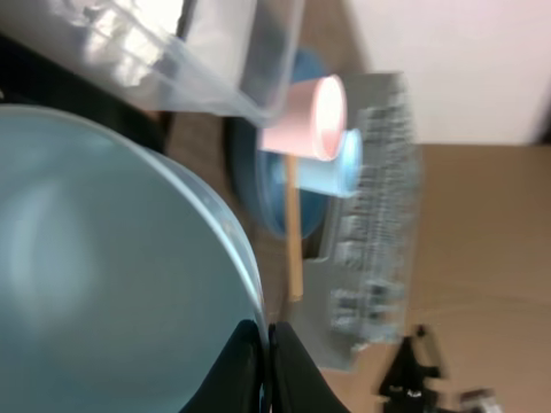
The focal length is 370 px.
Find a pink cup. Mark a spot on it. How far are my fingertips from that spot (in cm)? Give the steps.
Where the fingertips would meet: at (256, 339), depth ≈ 9.5 cm
Pink cup: at (304, 135), depth ≈ 32.5 cm
Ahead = object depth - fingertip depth = 32.5 - 9.5 = 23.0 cm
Right of the fingertips ≈ 4.0 cm
Down from the fingertips ≈ -9.6 cm
Distance = sqrt(ahead^2 + right^2 + down^2) = sqrt(23.0^2 + 4.0^2 + (-9.6)^2) = 25.2 cm
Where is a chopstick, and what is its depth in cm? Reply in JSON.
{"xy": [294, 277], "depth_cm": 37.6}
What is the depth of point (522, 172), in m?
1.02
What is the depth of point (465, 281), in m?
1.02
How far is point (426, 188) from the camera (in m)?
1.11
